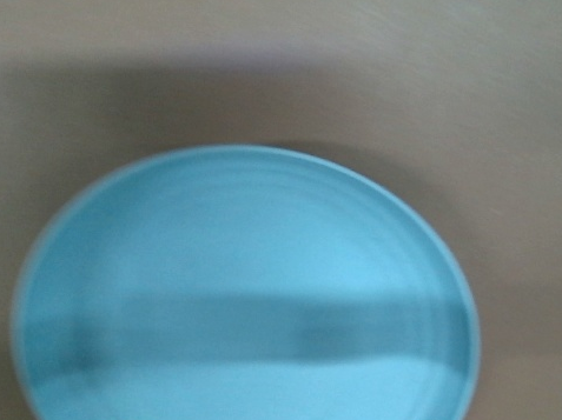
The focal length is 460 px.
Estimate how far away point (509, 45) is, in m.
0.170
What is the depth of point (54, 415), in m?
0.219
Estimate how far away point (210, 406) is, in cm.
23.2
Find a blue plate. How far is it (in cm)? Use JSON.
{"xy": [244, 304], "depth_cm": 21.0}
